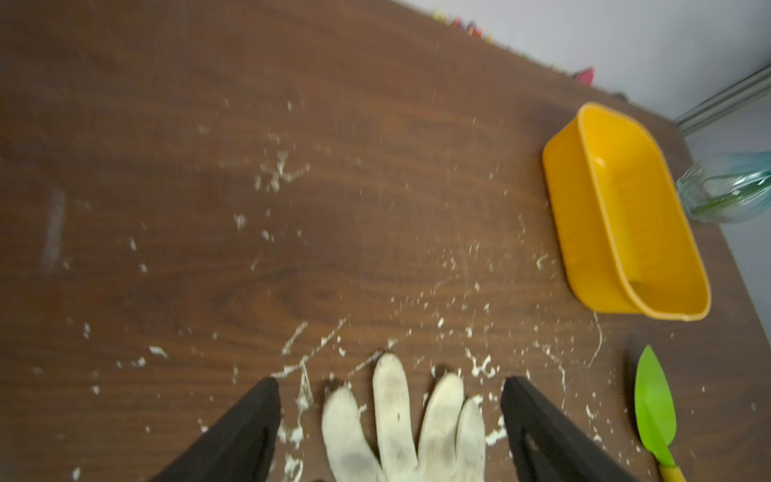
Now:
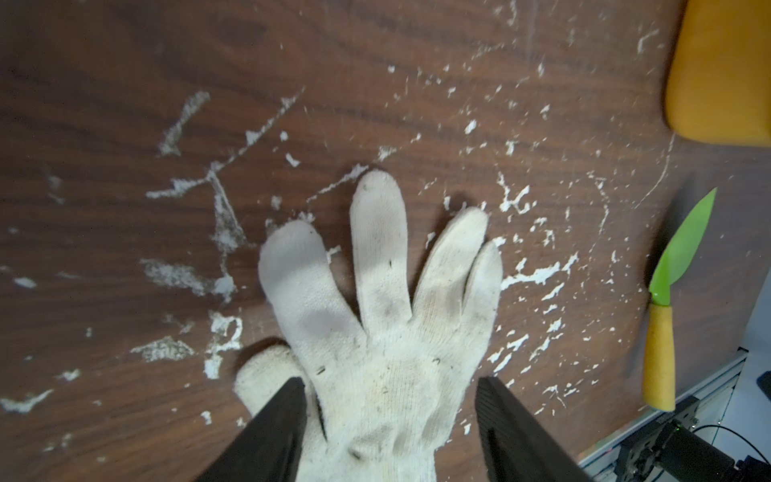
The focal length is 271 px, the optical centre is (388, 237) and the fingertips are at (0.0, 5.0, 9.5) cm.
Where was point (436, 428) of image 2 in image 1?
out of view
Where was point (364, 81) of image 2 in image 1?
[379, 307]
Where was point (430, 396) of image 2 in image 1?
out of view
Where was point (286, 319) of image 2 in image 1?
[333, 459]
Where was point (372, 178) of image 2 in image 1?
[385, 358]
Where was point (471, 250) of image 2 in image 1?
[455, 406]
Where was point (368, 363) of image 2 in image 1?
out of view
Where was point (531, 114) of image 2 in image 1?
[478, 311]
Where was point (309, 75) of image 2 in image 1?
[352, 308]
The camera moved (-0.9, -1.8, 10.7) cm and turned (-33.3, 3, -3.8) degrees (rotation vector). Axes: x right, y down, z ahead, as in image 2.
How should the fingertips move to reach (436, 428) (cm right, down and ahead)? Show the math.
Match in image 1: out of view, so can't triangulate
Depth by eye ≈ 16.9 cm
Right of the camera ≈ 3.0 cm
Down from the camera ≈ 11.1 cm
From the fingertips = (right, down, depth) - fingertips = (3.0, 11.1, 16.9) - (0.0, 5.0, 9.5) = (3.0, 6.1, 7.4) cm
Would the fingertips close on that exact spot? no
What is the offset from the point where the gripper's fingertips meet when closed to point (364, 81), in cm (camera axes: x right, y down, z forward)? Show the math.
Match in image 1: (379, 307)
Lens distortion: small, but non-square pixels can throw off triangulation
Depth by eye ≈ 11.7 cm
Right of the camera ≈ -1.0 cm
Down from the camera ≈ -6.3 cm
From the fingertips = (right, down, depth) - fingertips = (-1.0, -6.3, 11.7) - (0.0, 5.0, 9.5) = (-1.0, -11.3, 2.2) cm
Would the fingertips close on that exact spot? no
